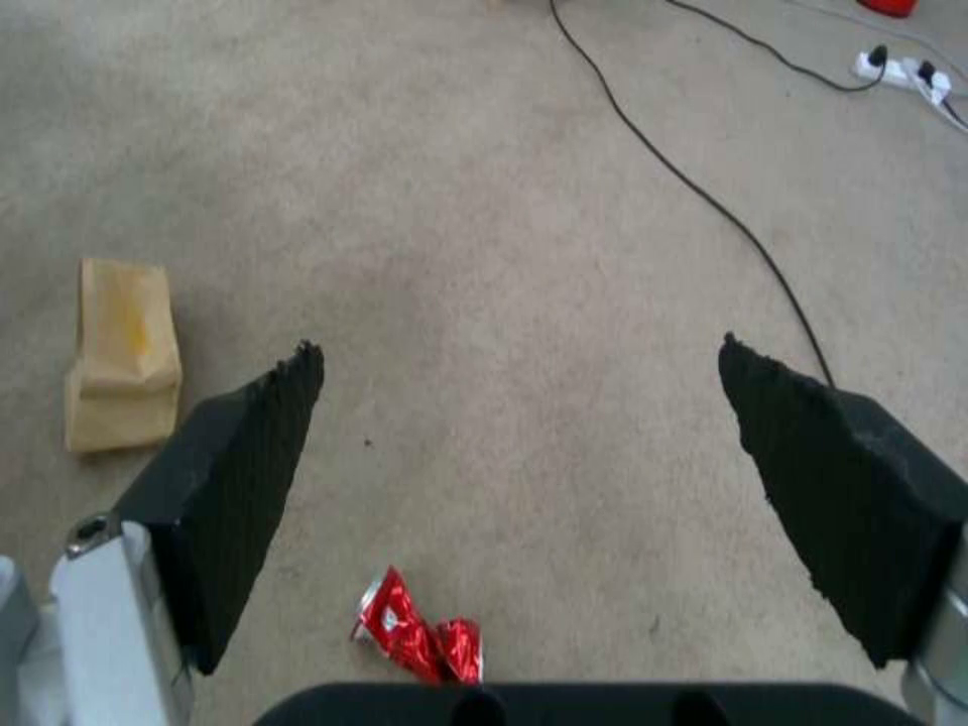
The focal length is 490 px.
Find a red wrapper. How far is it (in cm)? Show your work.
Location: (442, 653)
Edges: (363, 597), (482, 669)
Span in the image = sqrt((482 - 363)^2 + (669 - 597)^2) = 139 px
Physical span ≈ 10.3 cm
Depth = focal length * physical span / span in the image = 490 * 10.3 / 139 = 36.3 cm
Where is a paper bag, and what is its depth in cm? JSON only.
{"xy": [126, 374], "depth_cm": 44.9}
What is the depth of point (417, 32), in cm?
107.4
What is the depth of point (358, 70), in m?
0.951
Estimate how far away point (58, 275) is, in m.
0.584
